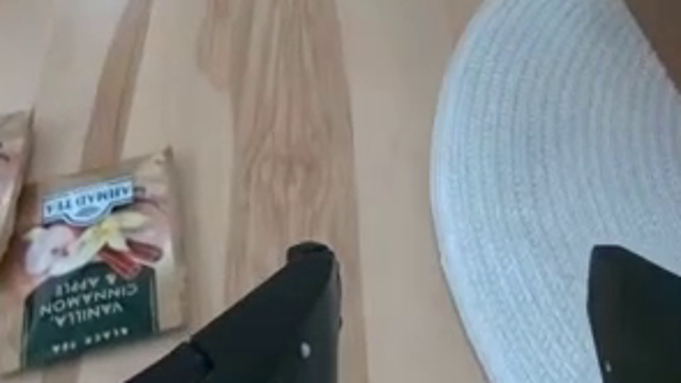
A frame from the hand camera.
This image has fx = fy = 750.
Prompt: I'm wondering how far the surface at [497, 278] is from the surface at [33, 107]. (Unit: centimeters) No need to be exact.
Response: 20 cm

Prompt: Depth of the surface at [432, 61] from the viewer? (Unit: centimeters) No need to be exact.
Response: 31 cm

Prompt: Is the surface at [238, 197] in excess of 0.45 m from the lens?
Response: no

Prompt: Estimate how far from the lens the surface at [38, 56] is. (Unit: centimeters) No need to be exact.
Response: 34 cm

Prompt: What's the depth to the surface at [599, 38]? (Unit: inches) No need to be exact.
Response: 12 in

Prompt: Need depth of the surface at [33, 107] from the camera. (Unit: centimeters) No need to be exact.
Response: 32 cm

